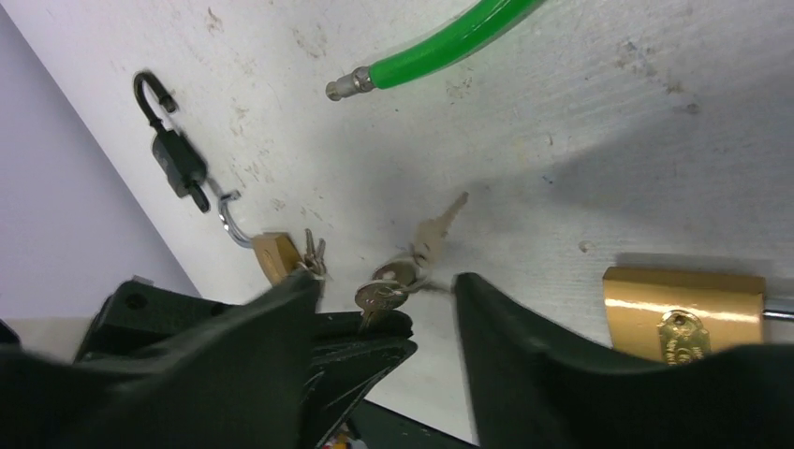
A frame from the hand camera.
(1) Is the fingertip distance to the black lock at (180,161) shorter than 0.14 m?
Solution: No
(2) Looking at this photo, what's the depth of the brass padlock at (276,253)?
Solution: 0.340 m
(3) find the forward offset of the key at (431,229) from the fingertips along the approach axis
Solution: 0.056 m
